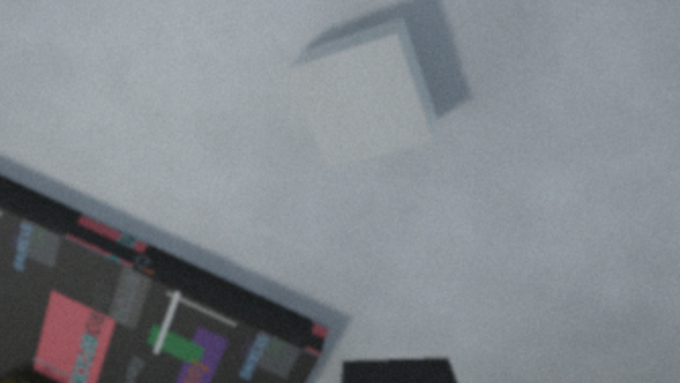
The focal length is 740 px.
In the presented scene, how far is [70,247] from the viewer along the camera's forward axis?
23.0cm

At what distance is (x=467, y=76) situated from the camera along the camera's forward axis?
198 mm

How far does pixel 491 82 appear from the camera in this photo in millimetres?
198

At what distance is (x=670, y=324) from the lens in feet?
0.731

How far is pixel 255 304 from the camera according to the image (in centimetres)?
23.9

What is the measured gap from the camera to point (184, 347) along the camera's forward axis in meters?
0.242

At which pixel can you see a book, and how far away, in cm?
[70,324], 24.7 cm

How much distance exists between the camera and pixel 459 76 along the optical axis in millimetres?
198

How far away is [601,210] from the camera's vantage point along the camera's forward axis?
21.0 cm

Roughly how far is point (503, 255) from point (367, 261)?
1.54 inches

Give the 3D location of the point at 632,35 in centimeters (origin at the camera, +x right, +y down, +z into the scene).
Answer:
(6.8, -3.7, 18.7)

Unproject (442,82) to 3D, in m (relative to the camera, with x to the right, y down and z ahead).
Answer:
(0.026, -0.029, 0.199)

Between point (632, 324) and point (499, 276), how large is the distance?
38mm
